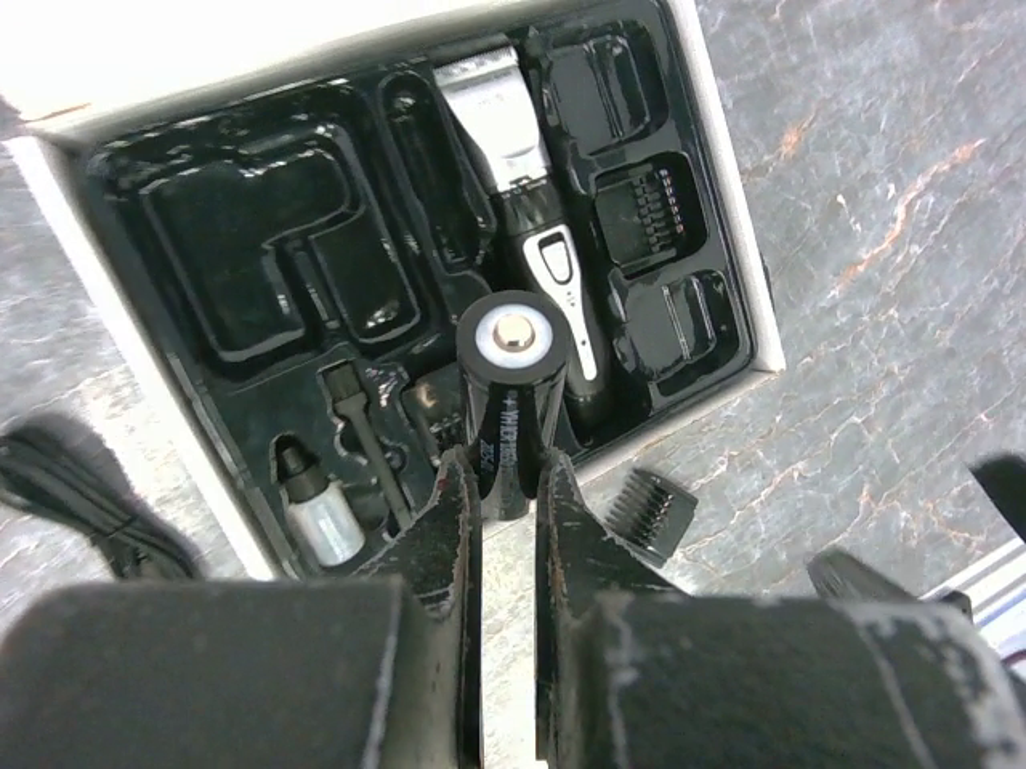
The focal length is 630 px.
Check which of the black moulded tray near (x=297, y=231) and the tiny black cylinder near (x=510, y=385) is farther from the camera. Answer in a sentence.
Ranking the black moulded tray near (x=297, y=231) and the tiny black cylinder near (x=510, y=385) by depth, the farther comes out as the black moulded tray.
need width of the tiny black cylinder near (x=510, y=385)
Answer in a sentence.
Edge to edge, the tiny black cylinder near (x=510, y=385) spans 0.7 inches.
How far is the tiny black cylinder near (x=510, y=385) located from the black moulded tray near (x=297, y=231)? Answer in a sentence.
The Euclidean distance from the tiny black cylinder near (x=510, y=385) to the black moulded tray near (x=297, y=231) measures 8.3 inches.
